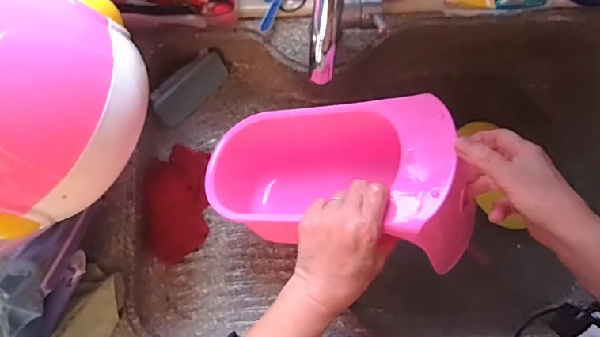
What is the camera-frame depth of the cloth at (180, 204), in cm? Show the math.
Edges: (176, 144), (175, 264)
Real size parallel to the image plane ≈ 18.5 cm
Size in pixels = √((176 − 175)² + (264 − 144)²) = 120 px
Focal length ≈ 450 px
Depth = focal length × real size / size in pixels = 450 × 18.5 / 120 = 69.4 cm
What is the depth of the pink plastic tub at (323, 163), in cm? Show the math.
Edges: (210, 157), (476, 207)
Real size parallel to the image plane ≈ 31.6 cm
Size in pixels = √((476 − 210)² + (207 − 157)²) = 271 px
Depth = focal length × real size / size in pixels = 450 × 31.6 / 271 = 52.5 cm
